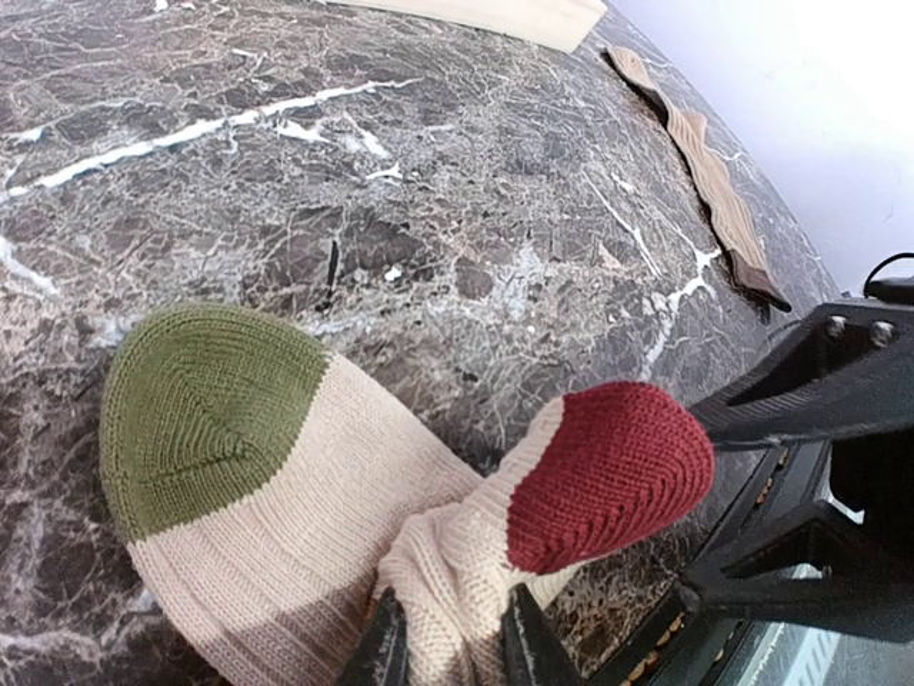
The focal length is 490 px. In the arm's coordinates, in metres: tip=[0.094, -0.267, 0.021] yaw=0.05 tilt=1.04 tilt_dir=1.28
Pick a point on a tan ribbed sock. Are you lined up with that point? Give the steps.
Tan ribbed sock: pixel (731, 217)
Where the gripper would land if lowered straight down: (417, 604)
Gap right in the picture ≈ 0.265 m
Gap up in the picture ≈ 0.256 m
Picture right, in the arm's axes = (cos(yaw), sin(yaw)) = (cos(0.05), sin(0.05)) = (0.999, 0.050)
Picture up, in the arm's axes = (-sin(yaw), cos(yaw)) = (-0.050, 0.999)
Move = gap right · picture right + gap up · picture up = 0.265 · (0.999, 0.050) + 0.256 · (-0.050, 0.999) = (0.252, 0.269) m
Goal = tip + move = (0.094, -0.267) + (0.252, 0.269) = (0.346, 0.002) m
Length of the move = √(0.252² + 0.269²) = 0.369 m
Lined up (within 0.02 m)? 0.369 ≥ 0.02, so no
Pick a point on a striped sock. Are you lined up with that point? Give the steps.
Striped sock: pixel (614, 463)
Where the gripper would land if lowered straight down: (417, 604)
Gap right in the picture ≈ 0.009 m
Gap up in the picture ≈ 0.023 m
Picture right, in the arm's axes = (cos(yaw), sin(yaw)) = (cos(0.05), sin(0.05)) = (0.999, 0.050)
Picture up, in the arm's axes = (-sin(yaw), cos(yaw)) = (-0.050, 0.999)
Move = gap right · picture right + gap up · picture up = 0.009 · (0.999, 0.050) + 0.023 · (-0.050, 0.999) = (0.008, 0.023) m
Goal = tip + move = (0.094, -0.267) + (0.008, 0.023) = (0.102, -0.244) m
Length of the move = √(0.008² + 0.023²) = 0.024 m
Lined up (within 0.02 m)? 0.024 ≥ 0.02, so no
